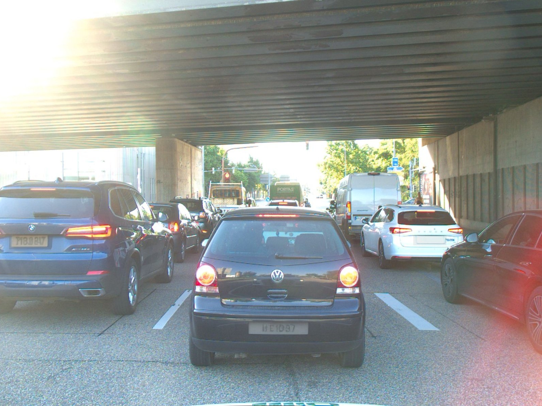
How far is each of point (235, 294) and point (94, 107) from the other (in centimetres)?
1869

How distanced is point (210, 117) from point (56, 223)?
62.0 feet

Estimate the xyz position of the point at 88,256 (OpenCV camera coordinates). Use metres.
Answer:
(-2.18, 0.61, 6.53)

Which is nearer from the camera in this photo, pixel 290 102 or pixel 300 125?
pixel 290 102

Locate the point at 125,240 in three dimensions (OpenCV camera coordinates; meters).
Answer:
(-1.89, 0.47, 7.11)

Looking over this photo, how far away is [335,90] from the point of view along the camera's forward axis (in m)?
18.8

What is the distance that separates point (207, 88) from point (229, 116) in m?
6.73

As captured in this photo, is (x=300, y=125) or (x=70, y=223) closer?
(x=70, y=223)

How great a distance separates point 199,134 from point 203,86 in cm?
1382

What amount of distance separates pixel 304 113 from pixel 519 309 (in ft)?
59.7

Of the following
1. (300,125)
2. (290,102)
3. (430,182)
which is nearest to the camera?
(290,102)

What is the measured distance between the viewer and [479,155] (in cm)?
2408

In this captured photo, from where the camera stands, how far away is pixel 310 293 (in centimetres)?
462

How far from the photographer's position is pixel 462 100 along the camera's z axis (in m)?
21.4

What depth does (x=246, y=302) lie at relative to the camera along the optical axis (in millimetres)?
4648

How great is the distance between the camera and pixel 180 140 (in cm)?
3397

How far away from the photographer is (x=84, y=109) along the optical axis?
21.8 meters

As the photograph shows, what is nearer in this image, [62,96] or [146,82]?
[146,82]

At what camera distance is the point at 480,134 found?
24016 millimetres

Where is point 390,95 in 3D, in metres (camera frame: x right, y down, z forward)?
(4.35, -3.75, 19.97)

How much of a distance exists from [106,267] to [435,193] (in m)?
28.2

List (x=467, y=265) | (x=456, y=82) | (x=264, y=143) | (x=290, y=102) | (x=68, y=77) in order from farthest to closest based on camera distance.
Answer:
1. (x=264, y=143)
2. (x=290, y=102)
3. (x=456, y=82)
4. (x=68, y=77)
5. (x=467, y=265)

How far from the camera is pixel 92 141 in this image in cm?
3528
